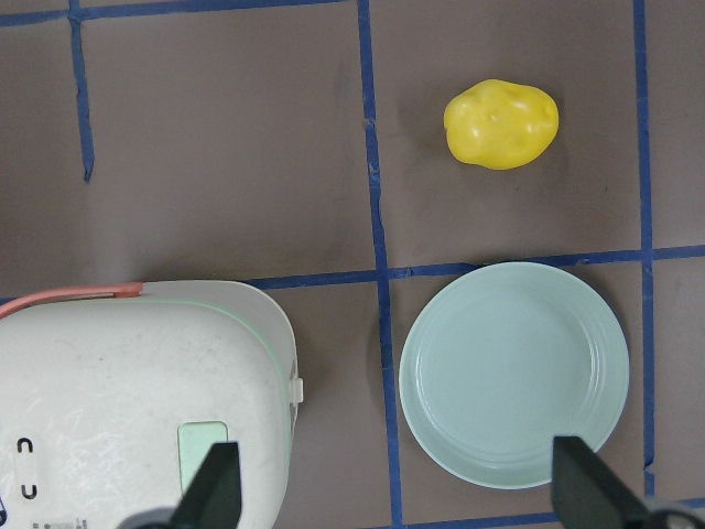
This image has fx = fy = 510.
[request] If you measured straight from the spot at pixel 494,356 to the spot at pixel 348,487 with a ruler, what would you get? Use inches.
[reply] 7.1 in
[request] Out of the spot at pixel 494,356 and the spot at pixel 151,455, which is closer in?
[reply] The spot at pixel 151,455
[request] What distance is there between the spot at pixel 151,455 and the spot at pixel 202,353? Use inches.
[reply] 2.4 in
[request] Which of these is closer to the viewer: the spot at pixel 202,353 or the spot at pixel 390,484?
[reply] The spot at pixel 202,353
